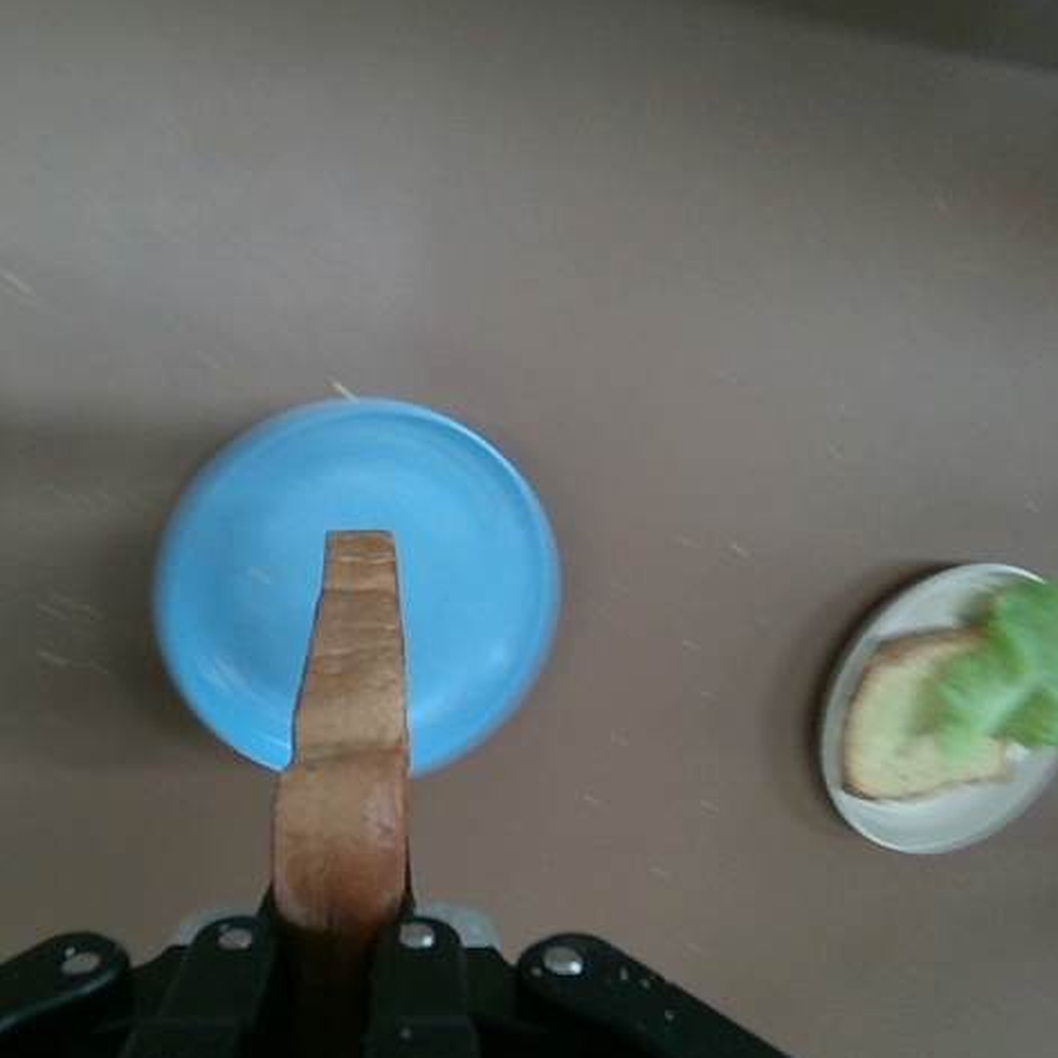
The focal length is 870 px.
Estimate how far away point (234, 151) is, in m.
0.394
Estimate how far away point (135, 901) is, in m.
0.469
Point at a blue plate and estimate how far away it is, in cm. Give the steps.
Location: (367, 463)
Edge pixels: (156, 578), (558, 591)
Apparent size = sqrt((558 - 156)^2 + (591 - 578)^2) = 402 px
True size: about 20.2 cm
Depth = focal length * true size / apparent size = 870 * 20.2 / 402 = 43.7 cm
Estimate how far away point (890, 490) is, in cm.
53.0
